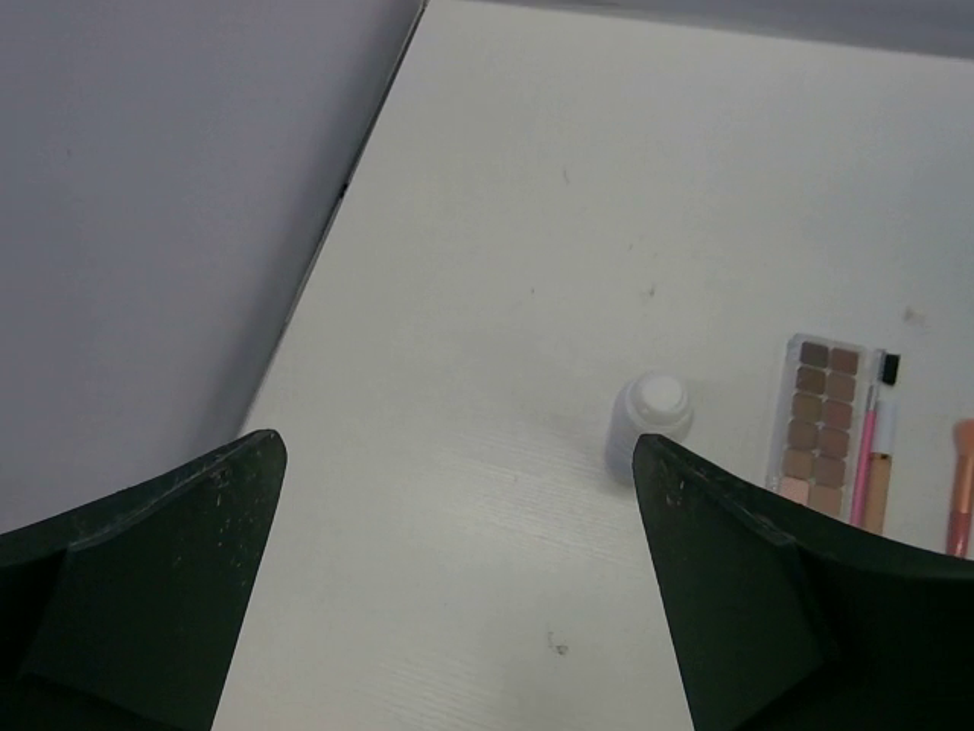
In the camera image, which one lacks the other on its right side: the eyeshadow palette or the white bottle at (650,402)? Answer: the eyeshadow palette
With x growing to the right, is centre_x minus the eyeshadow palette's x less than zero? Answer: yes
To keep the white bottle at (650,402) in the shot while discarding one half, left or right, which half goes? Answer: left
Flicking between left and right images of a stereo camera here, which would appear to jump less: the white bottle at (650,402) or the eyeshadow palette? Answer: the eyeshadow palette
